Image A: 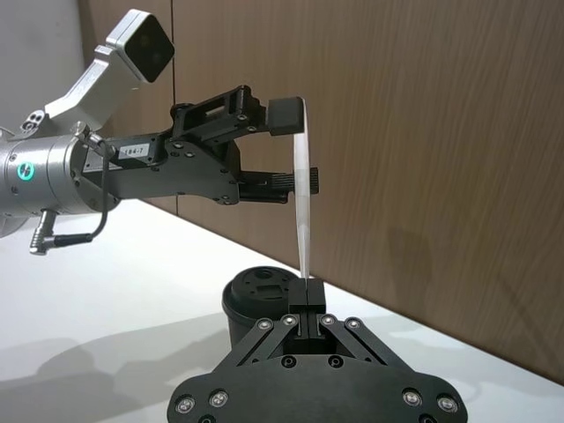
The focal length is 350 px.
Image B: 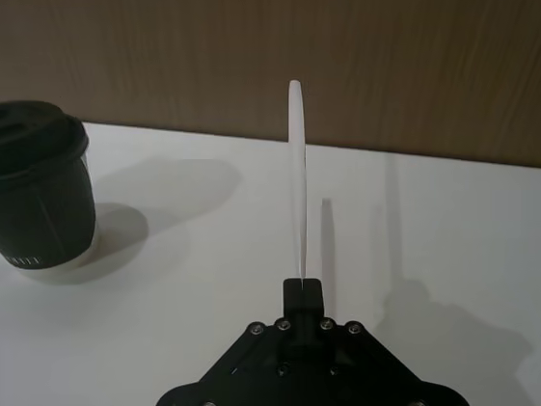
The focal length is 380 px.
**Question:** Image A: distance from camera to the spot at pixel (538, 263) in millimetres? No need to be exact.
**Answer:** about 373 mm

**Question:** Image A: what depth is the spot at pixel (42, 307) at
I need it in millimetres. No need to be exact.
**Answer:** about 442 mm

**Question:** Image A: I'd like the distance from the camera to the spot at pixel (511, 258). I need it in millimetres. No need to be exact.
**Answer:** about 389 mm

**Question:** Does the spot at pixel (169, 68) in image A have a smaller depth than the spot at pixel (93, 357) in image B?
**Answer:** no

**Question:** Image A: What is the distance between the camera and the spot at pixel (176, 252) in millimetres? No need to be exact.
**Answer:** about 602 mm

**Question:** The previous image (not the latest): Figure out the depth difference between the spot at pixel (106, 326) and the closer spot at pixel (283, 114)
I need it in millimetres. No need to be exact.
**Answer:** about 235 mm

